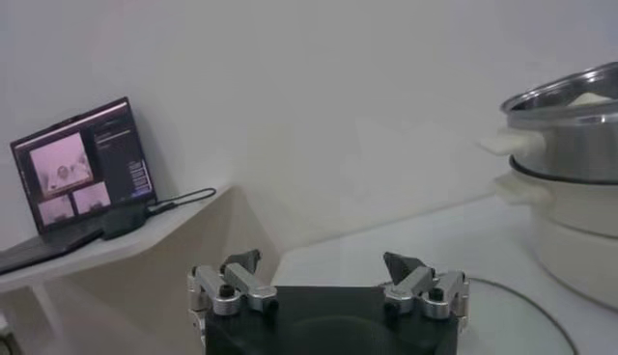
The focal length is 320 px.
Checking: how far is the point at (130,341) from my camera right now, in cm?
91.3 cm
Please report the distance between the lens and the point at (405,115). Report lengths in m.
0.688 m
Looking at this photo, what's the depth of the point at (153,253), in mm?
843 mm
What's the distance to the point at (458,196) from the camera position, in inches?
27.8 in
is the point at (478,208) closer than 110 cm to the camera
Yes
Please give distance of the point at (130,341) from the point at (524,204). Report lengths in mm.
1043 mm
